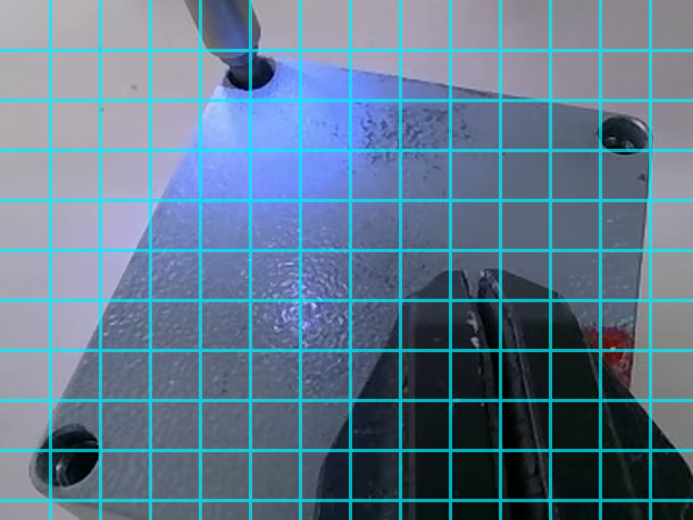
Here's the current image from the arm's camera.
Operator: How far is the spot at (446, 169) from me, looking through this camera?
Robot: 4.6 inches.
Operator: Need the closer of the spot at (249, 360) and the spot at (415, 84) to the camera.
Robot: The spot at (249, 360).
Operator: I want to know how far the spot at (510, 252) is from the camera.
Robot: 4.3 inches.
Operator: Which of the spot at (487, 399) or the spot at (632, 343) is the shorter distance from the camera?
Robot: The spot at (487, 399).
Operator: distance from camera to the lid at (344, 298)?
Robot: 4.2 inches.
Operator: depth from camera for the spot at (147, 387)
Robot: 4.0 inches.
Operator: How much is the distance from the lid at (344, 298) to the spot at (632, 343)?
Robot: 1.6 inches.
